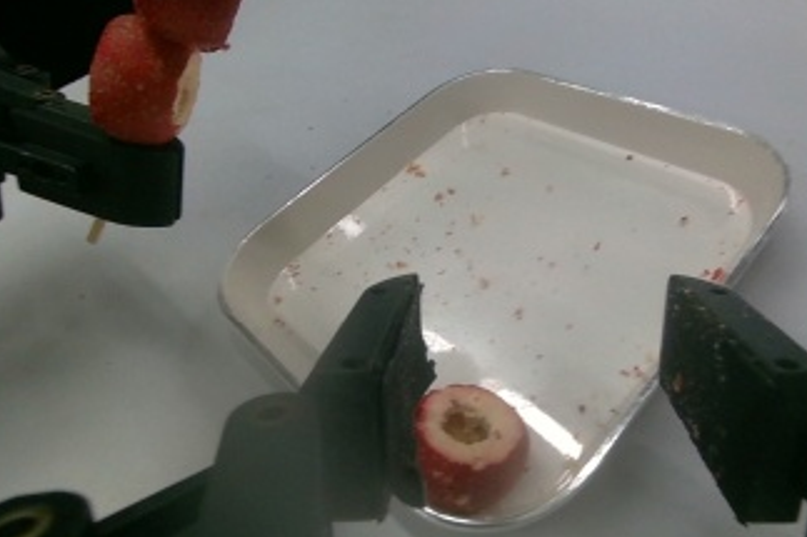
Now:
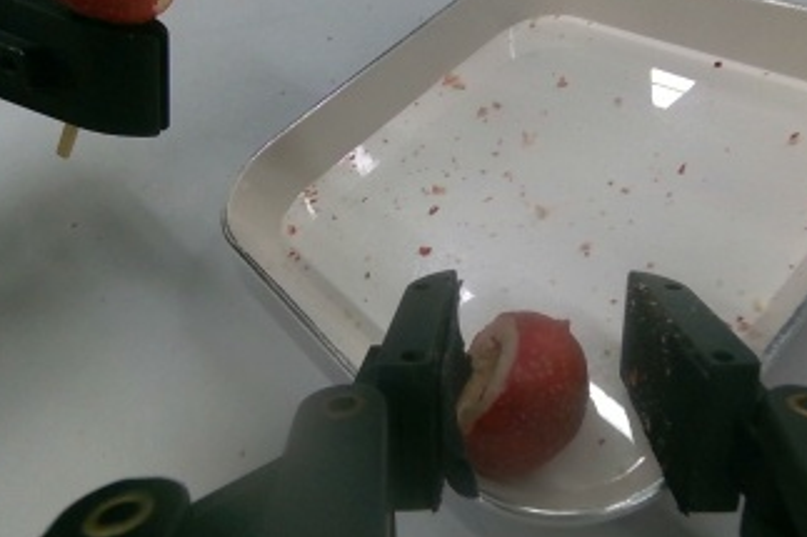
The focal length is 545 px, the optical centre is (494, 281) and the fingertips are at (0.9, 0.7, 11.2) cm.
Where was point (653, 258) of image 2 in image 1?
[572, 321]
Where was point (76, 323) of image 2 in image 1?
[84, 383]
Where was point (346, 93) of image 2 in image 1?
[326, 180]
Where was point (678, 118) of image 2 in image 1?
[596, 203]
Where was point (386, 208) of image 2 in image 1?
[357, 281]
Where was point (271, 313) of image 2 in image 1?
[258, 372]
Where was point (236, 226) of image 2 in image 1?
[229, 296]
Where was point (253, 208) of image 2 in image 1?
[244, 281]
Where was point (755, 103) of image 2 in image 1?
[656, 191]
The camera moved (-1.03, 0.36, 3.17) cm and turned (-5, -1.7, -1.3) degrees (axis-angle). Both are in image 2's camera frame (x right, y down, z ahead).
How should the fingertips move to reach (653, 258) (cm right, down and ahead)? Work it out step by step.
In image 1: (572, 321)
Lens distortion: small
With the camera's turn undone = (572, 321) rotated by (5, 1.7, 1.3) degrees = (588, 275)
Disparity in x = 588 - 653 = -65 px
Pixels from centre = 588 - 494 = 94 px
Depth = (focal length * move right - pixels from centre * move ahead) / disparity = (545 * (-1.03) - 94 * 3.17) / (-65) = (-561.35 - 297.98) / (-65) = -859.33 / (-65) = 13.2 cm
Right of the camera = (x - centre x) * depth / focal length = (653 - 494) * 13.2 / 545 = 3.9 cm
Down from the camera = (y - centre y) * depth / focal length = (258 - 281) * 13.2 / 545 = -0.6 cm
Offset = (right, down, depth) - fingertips = (3.9, -0.6, 13.2) - (0.9, 0.7, 11.2) = (3.0, -1.3, 2.0) cm
Between the fingers? no
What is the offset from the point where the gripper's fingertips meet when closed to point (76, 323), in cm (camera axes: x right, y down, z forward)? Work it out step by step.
In image 1: (84, 383)
Lens distortion: small
With the camera's turn undone = (84, 383) rotated by (5, 1.7, 1.3) degrees = (112, 324)
Disparity in x = 112 - 76 = 36 px
Pixels from centre = 112 - 494 = -382 px
Depth = (focal length * move right - pixels from centre * move ahead) / disparity = (545 * (-1.03) - (-382) * 3.17) / 36 = (-561.35 - (-1210.94)) / 36 = 649.59 / 36 = 18.0 cm
Right of the camera ~ -14.0 cm
Down from the camera ~ 1.4 cm
Offset = (right, down, depth) - fingertips = (-14.0, 1.4, 18.0) - (0.9, 0.7, 11.2) = (-14.9, 0.7, 6.8) cm
Between the fingers? no
